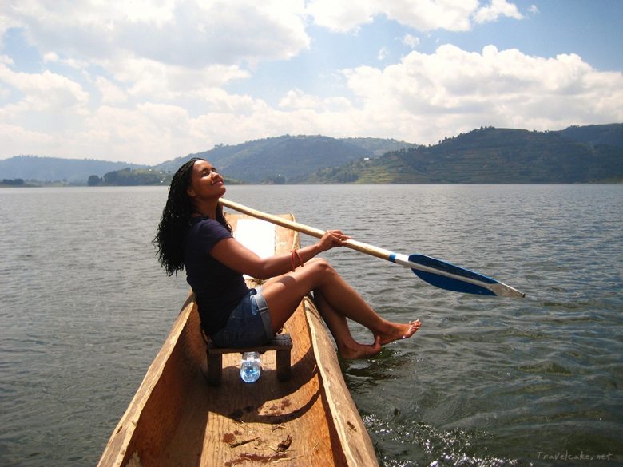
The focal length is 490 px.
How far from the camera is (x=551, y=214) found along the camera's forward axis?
3759 centimetres

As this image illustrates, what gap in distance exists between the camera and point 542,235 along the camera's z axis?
2348 cm

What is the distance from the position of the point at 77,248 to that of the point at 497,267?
703 inches

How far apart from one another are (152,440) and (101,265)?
15289 millimetres

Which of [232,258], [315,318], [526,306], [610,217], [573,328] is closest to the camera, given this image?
[232,258]

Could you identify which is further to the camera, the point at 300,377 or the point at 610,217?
the point at 610,217

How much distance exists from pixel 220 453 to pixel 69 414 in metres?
3.50

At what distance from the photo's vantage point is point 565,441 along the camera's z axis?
18.1 ft

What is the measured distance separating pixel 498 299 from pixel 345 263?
6.33 m

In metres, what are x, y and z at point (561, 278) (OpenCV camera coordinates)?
(6.99, 1.25, 13.59)

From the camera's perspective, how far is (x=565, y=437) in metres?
5.59

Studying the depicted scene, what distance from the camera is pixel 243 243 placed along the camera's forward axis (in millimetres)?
11586

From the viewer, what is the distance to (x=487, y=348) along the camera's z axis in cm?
846

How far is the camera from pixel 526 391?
6773 mm

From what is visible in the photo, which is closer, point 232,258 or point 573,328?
point 232,258

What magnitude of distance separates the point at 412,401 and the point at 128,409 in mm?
4139

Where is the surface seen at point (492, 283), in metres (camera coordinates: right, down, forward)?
(2.40, 0.67, 6.43)

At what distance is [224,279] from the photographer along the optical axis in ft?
17.1

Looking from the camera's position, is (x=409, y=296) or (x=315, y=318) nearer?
(x=315, y=318)

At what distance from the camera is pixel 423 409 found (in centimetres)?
638

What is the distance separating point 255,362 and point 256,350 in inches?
25.1

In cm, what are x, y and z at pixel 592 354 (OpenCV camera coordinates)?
(459, 198, 793)

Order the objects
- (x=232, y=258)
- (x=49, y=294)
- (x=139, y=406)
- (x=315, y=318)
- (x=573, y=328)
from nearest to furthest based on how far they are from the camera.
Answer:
(x=139, y=406) < (x=232, y=258) < (x=315, y=318) < (x=573, y=328) < (x=49, y=294)
